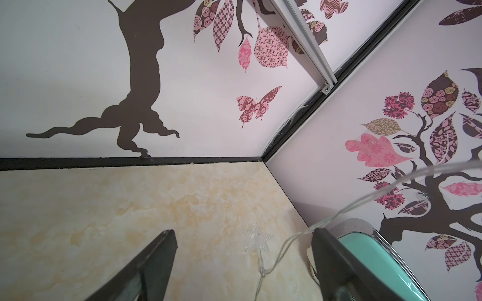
How far laterally do the gripper fingers have to travel to be aligned with the star located at <258, 237>?
Probably 0.044 m right.
How far past the fingertips, in the pointing direction, is the star located at <258, 237>?
About 0.243 m, forward only.
